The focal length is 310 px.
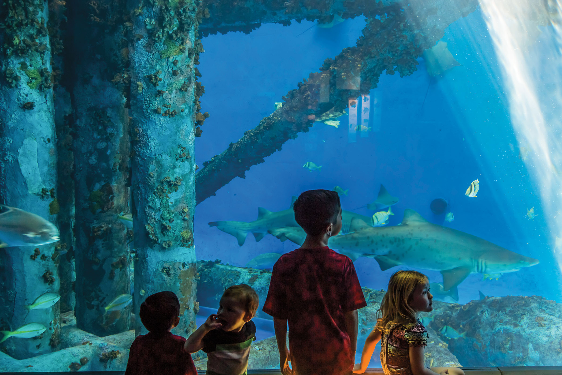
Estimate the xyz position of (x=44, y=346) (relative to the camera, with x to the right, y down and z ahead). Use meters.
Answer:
(-2.70, 1.82, 3.55)

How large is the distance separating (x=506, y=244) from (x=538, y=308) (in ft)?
63.2

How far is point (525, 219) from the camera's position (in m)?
22.5

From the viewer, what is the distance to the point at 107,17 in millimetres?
3803

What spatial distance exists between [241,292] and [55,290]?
11.2ft

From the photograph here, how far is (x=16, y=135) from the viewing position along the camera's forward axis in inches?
130

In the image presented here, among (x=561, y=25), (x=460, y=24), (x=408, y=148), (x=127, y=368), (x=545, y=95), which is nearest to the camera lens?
(x=127, y=368)

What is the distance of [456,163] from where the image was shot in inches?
851

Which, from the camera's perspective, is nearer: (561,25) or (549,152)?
(561,25)

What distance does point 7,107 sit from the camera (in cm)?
327

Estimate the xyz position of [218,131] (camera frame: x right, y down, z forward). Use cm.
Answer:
(-591, -531, 2956)

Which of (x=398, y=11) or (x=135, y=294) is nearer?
(x=135, y=294)

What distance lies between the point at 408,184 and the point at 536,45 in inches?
472

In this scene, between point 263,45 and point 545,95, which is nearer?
point 545,95

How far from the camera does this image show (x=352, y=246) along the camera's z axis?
4.52 meters

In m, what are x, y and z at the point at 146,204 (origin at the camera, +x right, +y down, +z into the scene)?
(-1.53, 0.20, 3.53)

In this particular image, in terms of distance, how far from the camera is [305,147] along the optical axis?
26641mm

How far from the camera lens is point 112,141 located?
3883mm

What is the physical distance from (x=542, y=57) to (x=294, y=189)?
68.4ft

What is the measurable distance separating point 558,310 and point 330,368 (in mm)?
5220

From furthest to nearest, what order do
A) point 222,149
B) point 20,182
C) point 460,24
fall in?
point 222,149 → point 460,24 → point 20,182

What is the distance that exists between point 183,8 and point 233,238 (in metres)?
20.2

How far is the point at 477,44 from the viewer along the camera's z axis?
56.0ft
